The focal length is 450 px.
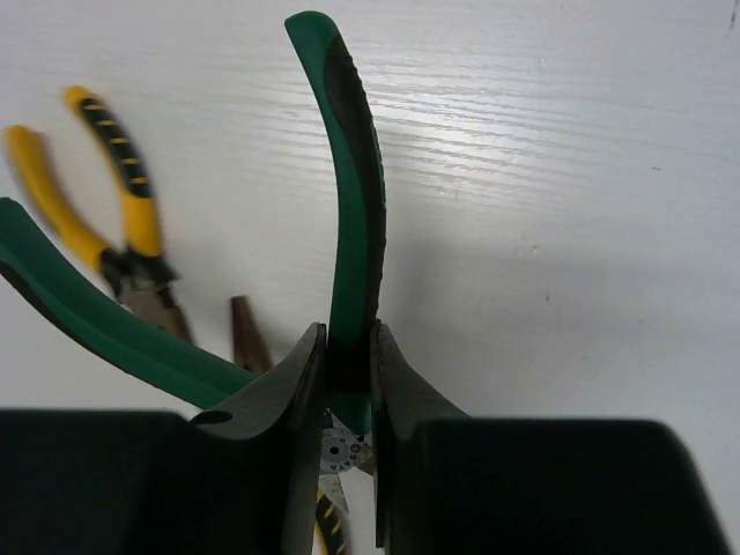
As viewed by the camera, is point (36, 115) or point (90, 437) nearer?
point (90, 437)

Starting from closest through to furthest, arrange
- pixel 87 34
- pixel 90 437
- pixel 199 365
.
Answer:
pixel 90 437
pixel 199 365
pixel 87 34

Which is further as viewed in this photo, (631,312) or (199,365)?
(631,312)

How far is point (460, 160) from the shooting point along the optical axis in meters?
0.195

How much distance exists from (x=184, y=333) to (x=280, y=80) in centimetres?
12.9

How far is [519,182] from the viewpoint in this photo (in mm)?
193

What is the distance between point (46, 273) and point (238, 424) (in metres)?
0.102

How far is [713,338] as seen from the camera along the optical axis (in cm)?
19.1

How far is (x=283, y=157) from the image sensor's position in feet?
0.678

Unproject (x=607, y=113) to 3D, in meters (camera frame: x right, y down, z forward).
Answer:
(0.097, -0.070, 0.183)

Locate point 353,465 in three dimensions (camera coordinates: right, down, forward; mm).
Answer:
(-6, 59, 148)

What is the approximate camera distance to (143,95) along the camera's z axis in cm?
21.2

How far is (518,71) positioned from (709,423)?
174 mm

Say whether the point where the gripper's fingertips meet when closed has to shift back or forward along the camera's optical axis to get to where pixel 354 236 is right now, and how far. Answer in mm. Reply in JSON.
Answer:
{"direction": "back", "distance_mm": 22}

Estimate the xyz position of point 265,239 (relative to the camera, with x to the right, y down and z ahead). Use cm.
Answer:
(-5.0, -2.1, 21.5)

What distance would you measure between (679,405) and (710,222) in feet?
0.263

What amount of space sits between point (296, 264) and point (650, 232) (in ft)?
0.509

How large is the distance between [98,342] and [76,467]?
0.121m

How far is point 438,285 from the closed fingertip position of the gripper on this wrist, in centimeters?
6.9

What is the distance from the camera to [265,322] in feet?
0.726

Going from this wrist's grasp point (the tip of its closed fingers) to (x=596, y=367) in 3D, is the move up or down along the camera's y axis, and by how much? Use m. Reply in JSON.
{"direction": "down", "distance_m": 0.020}

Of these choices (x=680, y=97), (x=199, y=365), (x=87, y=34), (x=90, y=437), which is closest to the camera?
(x=90, y=437)

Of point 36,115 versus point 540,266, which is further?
point 36,115

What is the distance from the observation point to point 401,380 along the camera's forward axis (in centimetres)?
9.6

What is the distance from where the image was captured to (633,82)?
0.180 m

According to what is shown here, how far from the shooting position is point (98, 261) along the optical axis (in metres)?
0.216

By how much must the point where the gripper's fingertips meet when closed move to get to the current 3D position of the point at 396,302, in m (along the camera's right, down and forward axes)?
(0.018, -0.008, 0.060)
